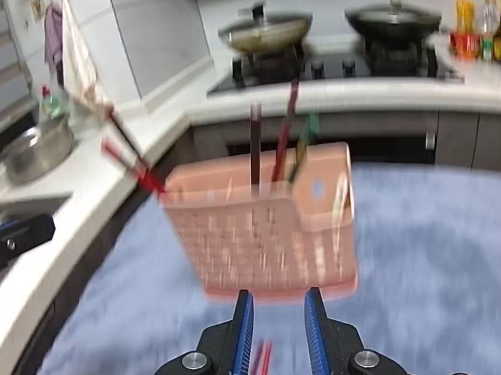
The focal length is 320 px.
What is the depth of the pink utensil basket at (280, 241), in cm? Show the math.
Real size ≈ 17.3 cm
Edges: (176, 231), (354, 218)
Size in the image = sqrt((354 - 176)^2 + (231 - 218)^2) = 178 px
Distance = focal length * real size / size in the image = 320 * 17.3 / 178 = 31.1 cm
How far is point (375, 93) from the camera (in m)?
0.702
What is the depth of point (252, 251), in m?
0.310
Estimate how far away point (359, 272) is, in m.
0.357
